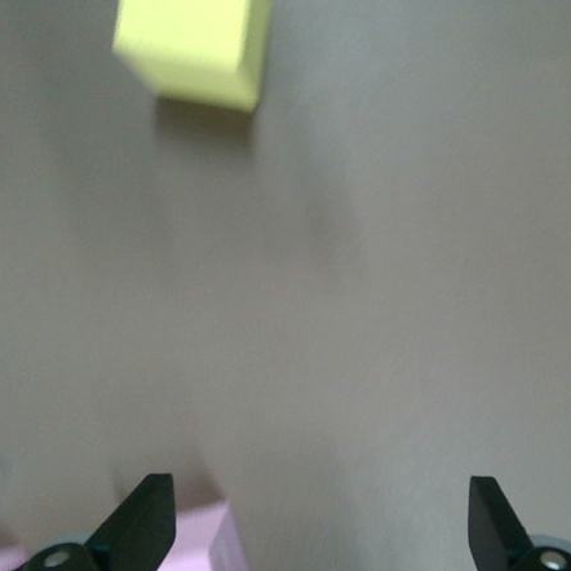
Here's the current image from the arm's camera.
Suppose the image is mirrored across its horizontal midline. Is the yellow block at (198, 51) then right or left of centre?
left
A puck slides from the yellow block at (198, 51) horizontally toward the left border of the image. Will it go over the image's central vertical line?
no
